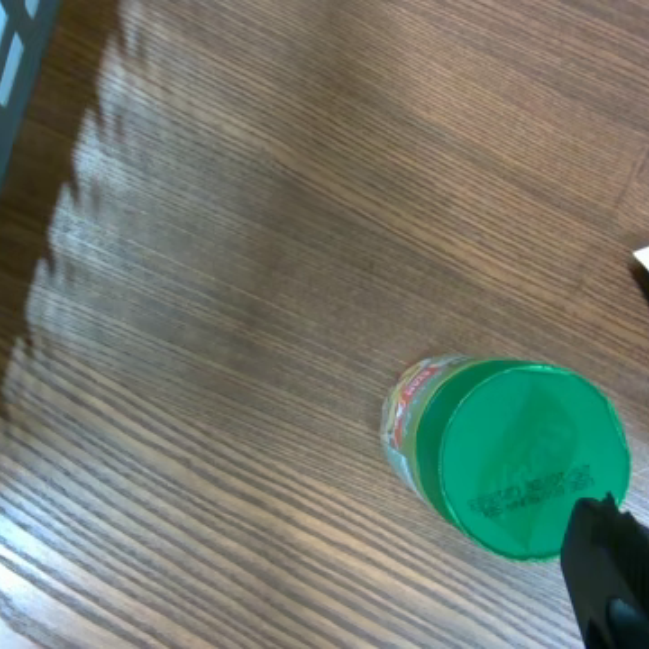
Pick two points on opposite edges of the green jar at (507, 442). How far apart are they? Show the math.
Real span ≈ 6.4 cm
Edges: (438, 512), (575, 375)
Span in the image = √((575 - 438)² + (512 - 375)²) = 194 px
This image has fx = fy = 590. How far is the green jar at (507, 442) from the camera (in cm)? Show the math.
Distance = focal length × real span / span in the image = 590 × 6.4 / 194 = 19.5 cm
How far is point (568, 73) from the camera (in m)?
0.283
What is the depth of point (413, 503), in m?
0.275
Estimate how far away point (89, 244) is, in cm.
27.2
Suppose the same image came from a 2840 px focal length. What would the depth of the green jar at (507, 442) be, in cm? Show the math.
Distance = focal length × real span / span in the image = 2840 × 6.4 / 194 = 93.7 cm
